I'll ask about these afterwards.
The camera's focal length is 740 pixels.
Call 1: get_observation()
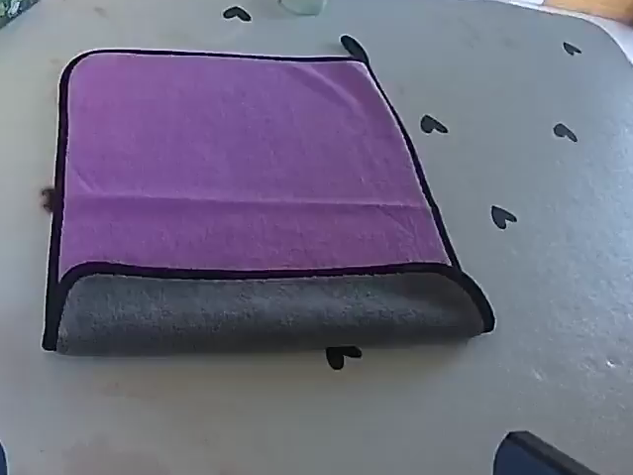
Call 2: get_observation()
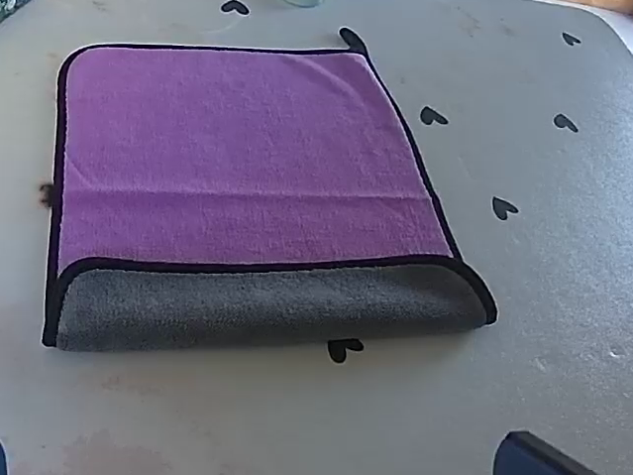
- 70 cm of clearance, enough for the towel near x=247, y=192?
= Yes.
